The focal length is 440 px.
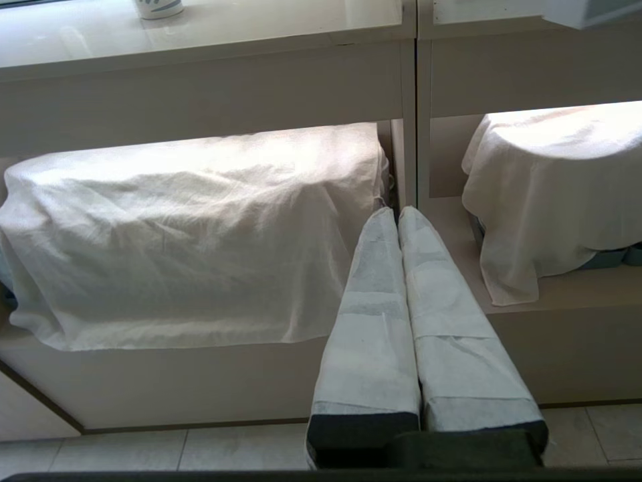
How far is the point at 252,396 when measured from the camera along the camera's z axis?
992 millimetres

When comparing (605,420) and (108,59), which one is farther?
(605,420)

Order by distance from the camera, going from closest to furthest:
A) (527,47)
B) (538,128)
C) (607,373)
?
(527,47) → (538,128) → (607,373)

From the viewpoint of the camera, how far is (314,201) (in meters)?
0.74

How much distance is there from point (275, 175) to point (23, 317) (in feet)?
1.90

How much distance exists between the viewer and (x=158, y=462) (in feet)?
3.49

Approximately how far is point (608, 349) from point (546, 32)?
0.67 metres

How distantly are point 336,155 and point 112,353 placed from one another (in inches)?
22.88

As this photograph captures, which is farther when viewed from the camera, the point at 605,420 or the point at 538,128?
the point at 605,420

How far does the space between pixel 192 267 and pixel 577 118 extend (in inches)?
28.46

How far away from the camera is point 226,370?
913mm

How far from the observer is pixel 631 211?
694 millimetres

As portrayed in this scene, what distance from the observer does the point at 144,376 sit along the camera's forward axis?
944mm

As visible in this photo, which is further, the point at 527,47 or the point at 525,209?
the point at 525,209

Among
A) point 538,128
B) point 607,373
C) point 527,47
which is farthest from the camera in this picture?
point 607,373

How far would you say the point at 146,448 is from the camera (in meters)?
1.10

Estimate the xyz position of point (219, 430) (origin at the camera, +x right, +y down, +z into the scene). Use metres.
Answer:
(-0.248, 0.473, 1.100)

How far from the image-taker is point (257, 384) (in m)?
0.95

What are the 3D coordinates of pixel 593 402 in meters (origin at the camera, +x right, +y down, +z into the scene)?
(0.650, 0.385, 0.969)

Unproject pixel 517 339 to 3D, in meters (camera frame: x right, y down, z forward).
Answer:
(0.381, 0.190, 0.805)

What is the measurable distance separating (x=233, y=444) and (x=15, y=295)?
57.3cm

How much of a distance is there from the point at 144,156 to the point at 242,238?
0.28 m

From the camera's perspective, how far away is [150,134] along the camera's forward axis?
21.40 inches
